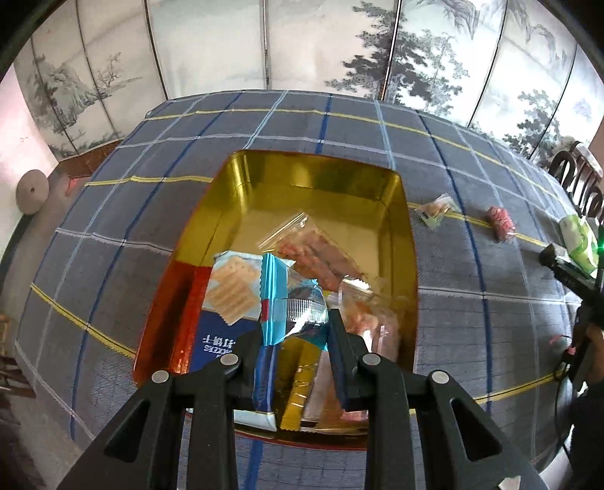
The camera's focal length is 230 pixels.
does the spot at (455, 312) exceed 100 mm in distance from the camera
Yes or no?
Yes.
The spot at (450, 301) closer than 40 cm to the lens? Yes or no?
Yes.
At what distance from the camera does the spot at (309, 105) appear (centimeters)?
38.8
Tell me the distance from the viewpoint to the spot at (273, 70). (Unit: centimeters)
73.6
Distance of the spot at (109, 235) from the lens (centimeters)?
22.2
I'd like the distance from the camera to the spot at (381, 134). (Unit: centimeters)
33.7
